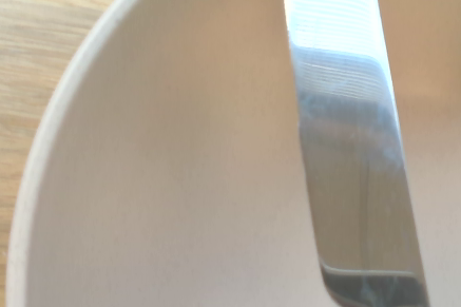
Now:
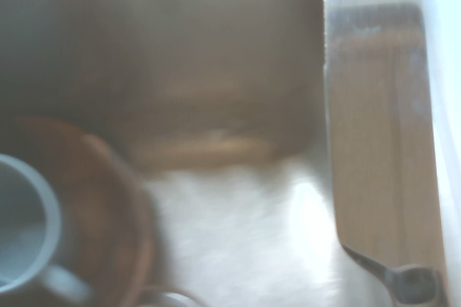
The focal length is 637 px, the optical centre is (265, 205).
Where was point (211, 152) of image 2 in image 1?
out of view
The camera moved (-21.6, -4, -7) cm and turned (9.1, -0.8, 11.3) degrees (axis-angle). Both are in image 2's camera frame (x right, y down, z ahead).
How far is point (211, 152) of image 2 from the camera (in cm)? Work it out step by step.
In image 1: out of view, so can't triangulate
Estimated depth ≈ 49.1 cm
